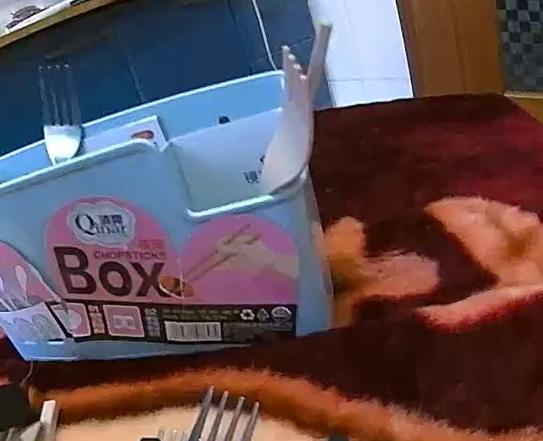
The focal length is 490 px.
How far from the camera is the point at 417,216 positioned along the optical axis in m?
0.278

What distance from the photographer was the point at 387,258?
0.847 feet

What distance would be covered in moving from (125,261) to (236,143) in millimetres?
79

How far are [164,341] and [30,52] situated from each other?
30.00 inches

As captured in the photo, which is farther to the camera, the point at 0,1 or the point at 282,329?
the point at 0,1

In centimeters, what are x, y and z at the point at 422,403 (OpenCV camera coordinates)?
(5.7, 6.5, 16.5)

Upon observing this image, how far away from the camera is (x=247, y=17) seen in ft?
4.081

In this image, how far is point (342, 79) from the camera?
159.4cm

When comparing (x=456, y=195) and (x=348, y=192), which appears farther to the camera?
(x=348, y=192)

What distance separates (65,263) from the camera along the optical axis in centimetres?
20.6

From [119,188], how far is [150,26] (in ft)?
3.051

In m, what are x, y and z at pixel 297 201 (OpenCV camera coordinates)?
(0.010, -0.007, 0.193)

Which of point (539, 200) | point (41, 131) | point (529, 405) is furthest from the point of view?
point (41, 131)

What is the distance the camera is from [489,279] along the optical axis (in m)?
0.237

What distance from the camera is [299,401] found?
18.0 cm

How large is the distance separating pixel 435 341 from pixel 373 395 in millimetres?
36

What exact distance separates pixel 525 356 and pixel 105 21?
0.960 metres

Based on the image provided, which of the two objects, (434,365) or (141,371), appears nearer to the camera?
(434,365)

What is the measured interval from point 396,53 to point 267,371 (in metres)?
1.433

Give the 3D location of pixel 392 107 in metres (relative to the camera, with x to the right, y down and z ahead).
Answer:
(0.118, -0.115, 0.464)

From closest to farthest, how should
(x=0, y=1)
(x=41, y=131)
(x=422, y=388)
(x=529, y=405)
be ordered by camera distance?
(x=529, y=405) < (x=422, y=388) < (x=41, y=131) < (x=0, y=1)

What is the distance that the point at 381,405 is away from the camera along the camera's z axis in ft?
0.555

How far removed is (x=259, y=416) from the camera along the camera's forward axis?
178mm
